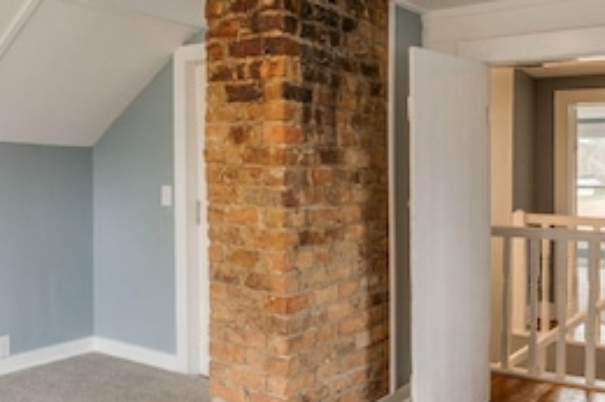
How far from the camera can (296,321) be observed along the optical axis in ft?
9.39

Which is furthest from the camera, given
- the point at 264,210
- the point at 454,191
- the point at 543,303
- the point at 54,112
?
the point at 543,303

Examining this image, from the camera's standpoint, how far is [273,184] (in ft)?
9.16

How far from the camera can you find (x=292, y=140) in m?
2.80

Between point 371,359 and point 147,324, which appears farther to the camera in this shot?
point 147,324

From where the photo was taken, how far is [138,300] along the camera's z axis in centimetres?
449

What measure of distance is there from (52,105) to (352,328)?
2.22 meters

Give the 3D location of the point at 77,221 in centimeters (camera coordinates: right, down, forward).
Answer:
(-149, 14, 460)

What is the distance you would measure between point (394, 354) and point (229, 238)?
3.99 feet

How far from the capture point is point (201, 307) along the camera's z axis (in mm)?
4231

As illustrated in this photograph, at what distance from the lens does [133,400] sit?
3.73 metres

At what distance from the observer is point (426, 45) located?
3766mm

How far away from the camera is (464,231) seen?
11.4 ft

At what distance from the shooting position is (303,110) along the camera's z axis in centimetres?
287

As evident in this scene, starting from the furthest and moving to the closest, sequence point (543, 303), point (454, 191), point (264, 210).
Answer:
point (543, 303) > point (454, 191) > point (264, 210)

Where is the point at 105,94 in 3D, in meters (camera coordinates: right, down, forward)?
(-1.21, -0.66, 4.26)

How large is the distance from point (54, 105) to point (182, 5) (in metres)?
1.08

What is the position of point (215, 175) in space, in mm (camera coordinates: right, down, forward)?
(-377, -110, 2980)

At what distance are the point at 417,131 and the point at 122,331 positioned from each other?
2525mm

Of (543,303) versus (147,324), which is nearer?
(147,324)

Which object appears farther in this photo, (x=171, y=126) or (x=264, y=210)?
(x=171, y=126)

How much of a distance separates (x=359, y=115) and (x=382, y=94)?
0.26 meters

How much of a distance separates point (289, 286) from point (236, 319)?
0.96ft
